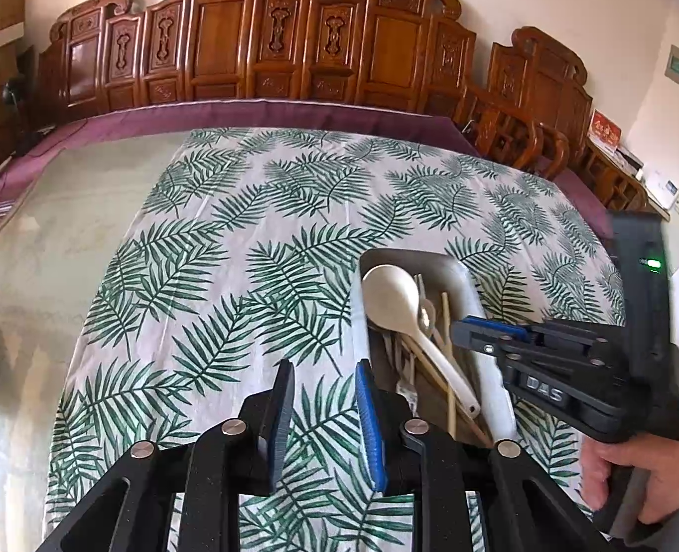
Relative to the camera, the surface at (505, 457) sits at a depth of 0.066 m.
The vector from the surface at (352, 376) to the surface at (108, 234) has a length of 0.373 m.
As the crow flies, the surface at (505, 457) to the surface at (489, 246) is 0.422 m.
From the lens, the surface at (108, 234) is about 0.336 m away.
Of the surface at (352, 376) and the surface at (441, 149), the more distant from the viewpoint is the surface at (441, 149).
